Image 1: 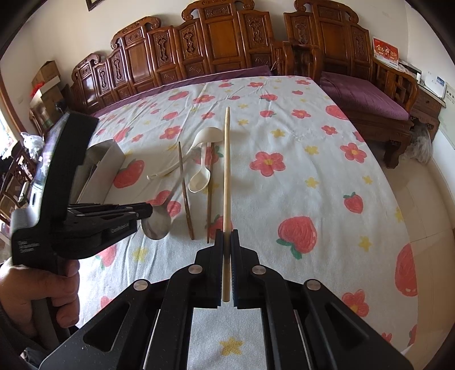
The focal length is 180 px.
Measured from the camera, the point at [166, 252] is 20.5 centimetres away.
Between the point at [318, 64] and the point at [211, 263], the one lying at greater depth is the point at [318, 64].
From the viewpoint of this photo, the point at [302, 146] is 28.0 centimetres away.
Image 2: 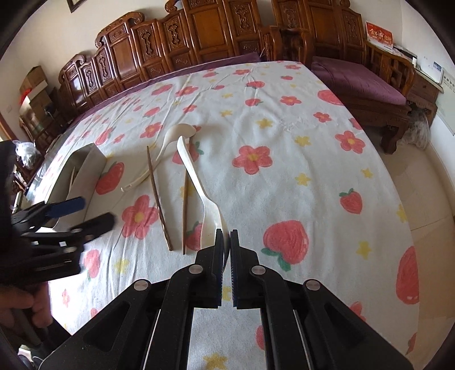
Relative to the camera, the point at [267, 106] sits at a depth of 30.9 centimetres.
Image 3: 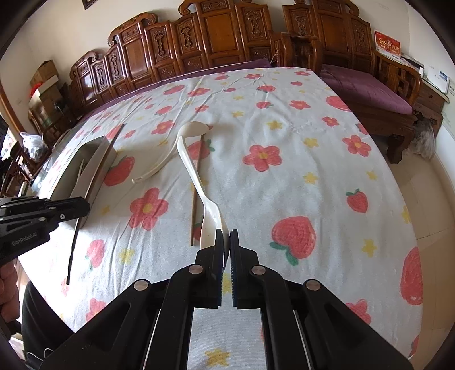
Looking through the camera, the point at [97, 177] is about 27.8 centimetres away.
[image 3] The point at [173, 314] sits 5.1 centimetres from the camera.
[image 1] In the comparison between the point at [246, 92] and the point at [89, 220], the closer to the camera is the point at [89, 220].
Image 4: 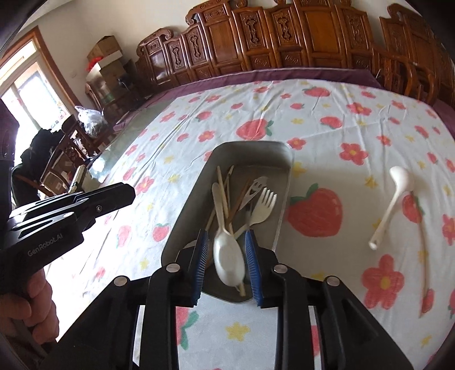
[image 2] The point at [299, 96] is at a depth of 31.6 centimetres.
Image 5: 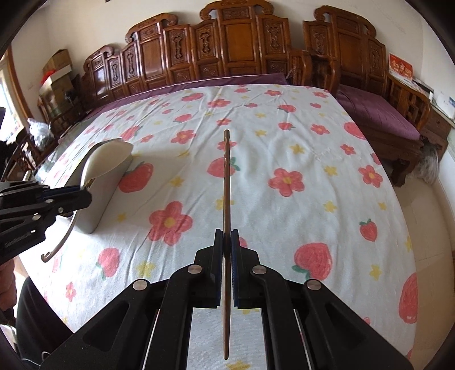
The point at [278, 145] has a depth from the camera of 30.6 centimetres.
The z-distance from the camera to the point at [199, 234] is 21.7 centimetres.
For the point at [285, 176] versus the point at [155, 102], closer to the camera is the point at [285, 176].
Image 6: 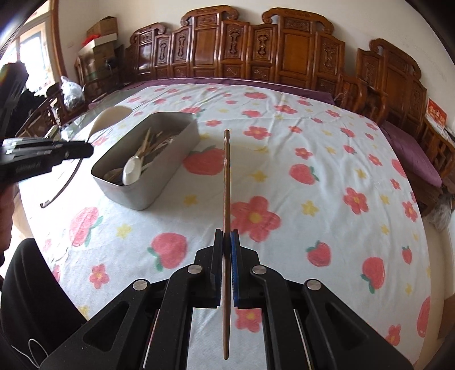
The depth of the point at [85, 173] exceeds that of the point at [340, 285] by 14.8 centimetres.
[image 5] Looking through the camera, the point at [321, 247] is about 18.2 centimetres away.
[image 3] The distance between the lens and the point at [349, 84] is 53.9 centimetres.
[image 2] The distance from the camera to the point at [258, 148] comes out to 24.9 centimetres.
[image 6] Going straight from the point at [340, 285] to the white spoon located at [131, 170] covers 32.0 centimetres.
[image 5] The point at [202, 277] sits 7.6 centimetres from the camera.
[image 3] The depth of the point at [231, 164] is 24.7 centimetres.
